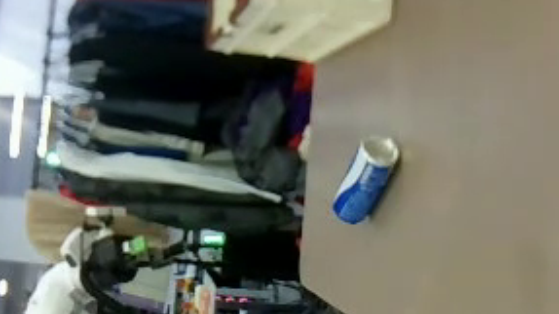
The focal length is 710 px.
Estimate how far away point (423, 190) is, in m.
0.78
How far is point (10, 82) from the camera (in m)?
4.03
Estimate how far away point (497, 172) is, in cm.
62.3
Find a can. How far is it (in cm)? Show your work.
Pixel: (372, 168)
Edges: (345, 222), (386, 140)
Apparent size = √((386 - 345)² + (222 - 140)²) = 92 px
Real size ≈ 11.7 cm
Depth = focal length · real size / apparent size = 710 · 11.7 / 92 = 90.3 cm
